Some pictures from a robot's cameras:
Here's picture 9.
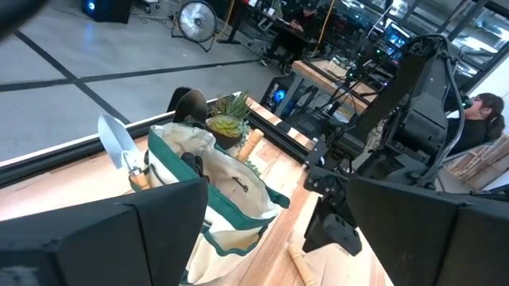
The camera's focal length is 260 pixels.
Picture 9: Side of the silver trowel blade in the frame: left.
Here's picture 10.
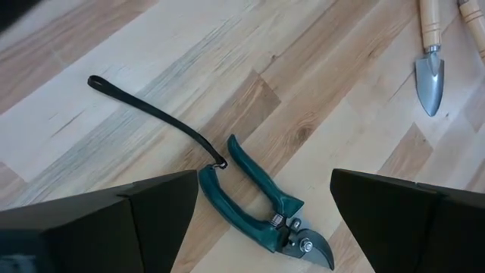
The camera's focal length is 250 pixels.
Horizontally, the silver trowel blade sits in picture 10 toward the right.
